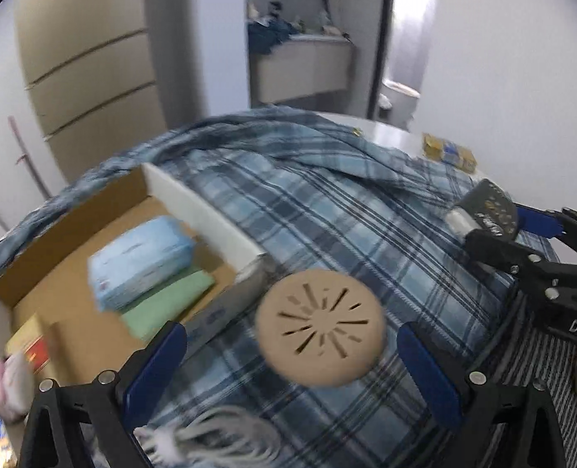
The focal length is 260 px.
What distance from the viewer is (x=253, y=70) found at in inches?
48.24

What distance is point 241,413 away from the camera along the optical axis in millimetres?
120

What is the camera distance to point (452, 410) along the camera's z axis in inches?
2.01

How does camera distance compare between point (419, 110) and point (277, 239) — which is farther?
point (419, 110)

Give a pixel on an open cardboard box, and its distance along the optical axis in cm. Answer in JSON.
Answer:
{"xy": [176, 196], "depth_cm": 21.0}

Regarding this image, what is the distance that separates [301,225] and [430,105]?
15.55 inches

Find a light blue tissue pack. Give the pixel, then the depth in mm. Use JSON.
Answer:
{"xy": [139, 266], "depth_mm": 148}

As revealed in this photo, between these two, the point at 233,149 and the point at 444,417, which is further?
the point at 233,149

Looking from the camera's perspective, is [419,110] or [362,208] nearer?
[362,208]

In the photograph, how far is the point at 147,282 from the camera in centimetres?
15.4

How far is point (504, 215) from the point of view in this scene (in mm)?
117

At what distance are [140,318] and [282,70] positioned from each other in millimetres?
1487

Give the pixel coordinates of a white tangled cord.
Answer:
(209, 436)

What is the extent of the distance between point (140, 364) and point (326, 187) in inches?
9.11

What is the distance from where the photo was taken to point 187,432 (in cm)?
9.8

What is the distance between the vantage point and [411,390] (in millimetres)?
126

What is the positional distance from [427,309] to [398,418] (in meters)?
0.086

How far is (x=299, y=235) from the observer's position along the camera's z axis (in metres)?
0.217

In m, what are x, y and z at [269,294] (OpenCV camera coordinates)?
(-0.012, 0.038, 0.157)

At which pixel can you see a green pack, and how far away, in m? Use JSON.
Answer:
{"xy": [168, 301], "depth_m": 0.160}

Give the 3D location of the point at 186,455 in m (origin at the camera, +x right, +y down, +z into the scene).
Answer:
(-0.057, 0.120, 0.091)
